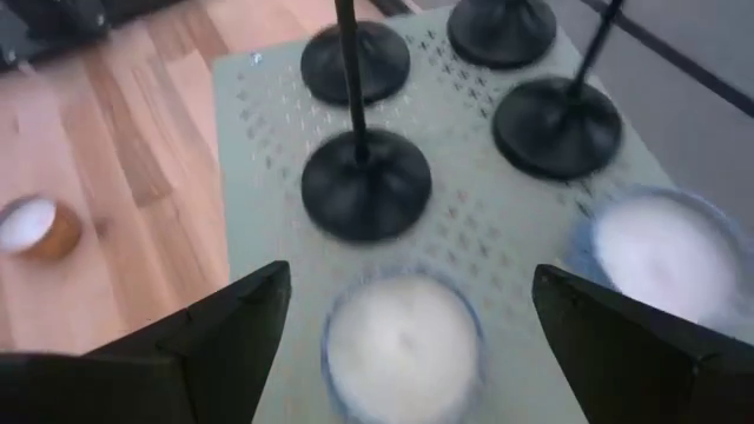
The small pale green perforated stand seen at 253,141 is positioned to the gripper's left.
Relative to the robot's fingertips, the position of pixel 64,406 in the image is lower.
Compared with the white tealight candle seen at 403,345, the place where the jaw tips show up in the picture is higher.
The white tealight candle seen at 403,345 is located 3.9 cm from the end effector's fingertips.
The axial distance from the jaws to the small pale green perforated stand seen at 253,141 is 12.9 cm.
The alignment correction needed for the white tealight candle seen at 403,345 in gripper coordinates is 0.1 cm to the left and 3.6 cm down.
